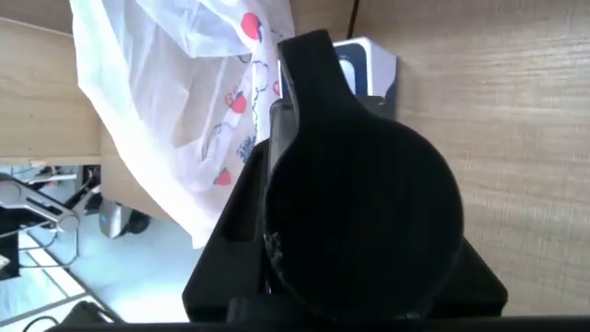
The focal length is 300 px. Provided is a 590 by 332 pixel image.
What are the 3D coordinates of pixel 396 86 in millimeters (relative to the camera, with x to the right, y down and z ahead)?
(98, -75, 289)

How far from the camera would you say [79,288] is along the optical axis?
8.077ft

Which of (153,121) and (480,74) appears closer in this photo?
(480,74)

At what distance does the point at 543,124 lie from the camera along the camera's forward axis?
0.747 feet

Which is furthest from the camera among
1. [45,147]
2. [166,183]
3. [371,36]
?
[45,147]

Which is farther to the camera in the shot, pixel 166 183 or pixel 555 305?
pixel 166 183

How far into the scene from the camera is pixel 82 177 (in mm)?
1881

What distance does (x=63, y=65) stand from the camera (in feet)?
1.973

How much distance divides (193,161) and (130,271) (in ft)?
6.600

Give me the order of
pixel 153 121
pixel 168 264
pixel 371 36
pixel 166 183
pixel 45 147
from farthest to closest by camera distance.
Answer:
pixel 168 264, pixel 45 147, pixel 153 121, pixel 166 183, pixel 371 36

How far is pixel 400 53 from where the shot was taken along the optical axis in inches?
11.25

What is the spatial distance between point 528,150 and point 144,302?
2273 millimetres

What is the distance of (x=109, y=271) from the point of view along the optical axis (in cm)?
224.3

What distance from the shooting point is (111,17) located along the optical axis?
31.0cm

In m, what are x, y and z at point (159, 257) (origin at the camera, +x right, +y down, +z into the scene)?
(-0.838, 0.575, 1.860)

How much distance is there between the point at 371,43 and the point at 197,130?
0.306 m

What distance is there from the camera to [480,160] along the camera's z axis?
0.825ft

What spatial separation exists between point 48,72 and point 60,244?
2885mm

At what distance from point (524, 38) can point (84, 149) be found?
782 mm

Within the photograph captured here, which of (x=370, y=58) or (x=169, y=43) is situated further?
(x=169, y=43)

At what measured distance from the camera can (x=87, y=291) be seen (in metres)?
2.417

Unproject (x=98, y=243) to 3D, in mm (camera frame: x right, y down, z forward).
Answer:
(-1532, 618, 2338)

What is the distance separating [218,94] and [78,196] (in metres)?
1.778
